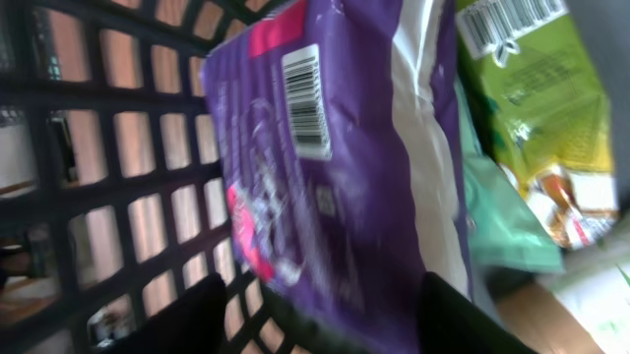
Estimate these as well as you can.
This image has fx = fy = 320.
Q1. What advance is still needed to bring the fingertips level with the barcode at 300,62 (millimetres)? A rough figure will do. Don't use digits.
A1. Thirty millimetres.

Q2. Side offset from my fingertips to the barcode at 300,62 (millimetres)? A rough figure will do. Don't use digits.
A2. Left four millimetres.

